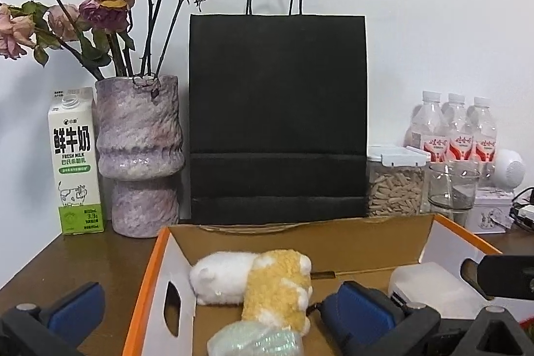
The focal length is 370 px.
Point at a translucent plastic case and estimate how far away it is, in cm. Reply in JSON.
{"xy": [437, 290], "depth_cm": 28.5}
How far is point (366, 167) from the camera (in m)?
0.512
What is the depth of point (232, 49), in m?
0.482
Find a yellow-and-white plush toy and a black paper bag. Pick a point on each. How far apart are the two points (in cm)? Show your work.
Yellow-and-white plush toy: pixel (276, 288), depth ≈ 29.6 cm
Black paper bag: pixel (278, 117), depth ≈ 49.9 cm
Offset across the image ≈ 18.9 cm
Depth offset = 49.9 − 29.6 = 20.3 cm
Straight-line distance = √(offset across the image² + depth offset²) = √(18.9² + 20.3²) = 27.7 cm
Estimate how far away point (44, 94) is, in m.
0.614
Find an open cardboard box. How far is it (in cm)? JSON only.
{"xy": [156, 288], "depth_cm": 28.0}
